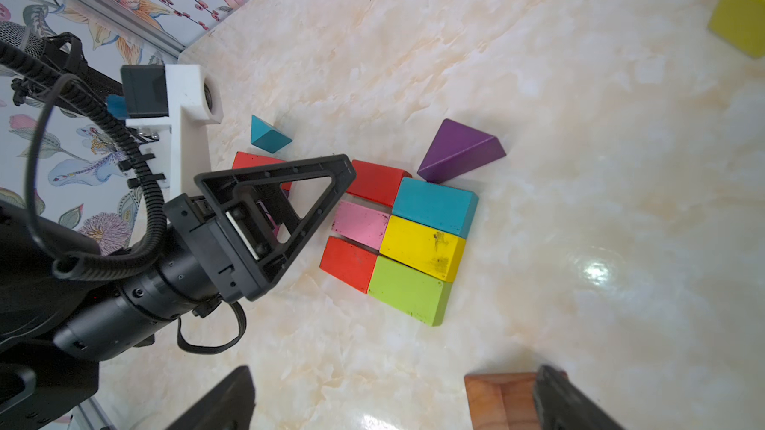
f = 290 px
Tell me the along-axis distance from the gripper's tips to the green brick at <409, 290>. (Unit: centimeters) 10.4 centimeters from the fingertips.
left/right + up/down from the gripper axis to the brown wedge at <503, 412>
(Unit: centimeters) To center the brown wedge at <503, 412> on the tool axis, the gripper moves 5.7 centimeters right and 6.1 centimeters down.
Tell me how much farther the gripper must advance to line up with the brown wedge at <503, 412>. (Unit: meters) 0.031 meters along the approach axis.
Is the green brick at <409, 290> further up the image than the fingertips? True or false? True.
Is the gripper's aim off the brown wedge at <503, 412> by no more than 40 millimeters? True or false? False.
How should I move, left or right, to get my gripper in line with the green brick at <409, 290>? I'm going with right.
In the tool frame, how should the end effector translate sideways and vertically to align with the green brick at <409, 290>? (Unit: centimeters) Move the gripper 1.0 centimeters right and 4.6 centimeters down.
